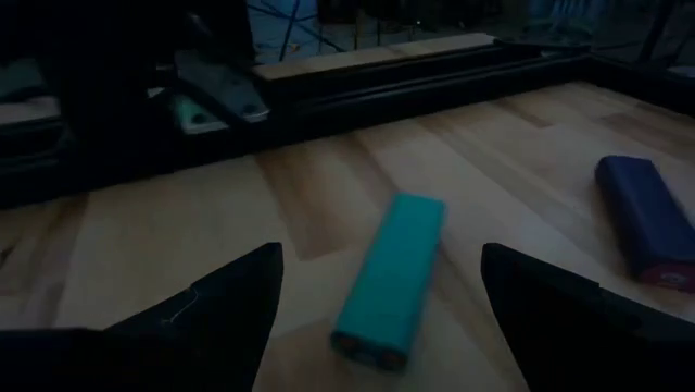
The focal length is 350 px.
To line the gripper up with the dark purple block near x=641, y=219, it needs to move 0.111 m right.
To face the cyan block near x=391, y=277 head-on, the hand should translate 0.004 m right and 0.015 m down.
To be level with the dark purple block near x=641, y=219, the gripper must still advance 0.038 m.
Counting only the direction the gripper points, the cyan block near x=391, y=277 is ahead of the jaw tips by 0.011 m.
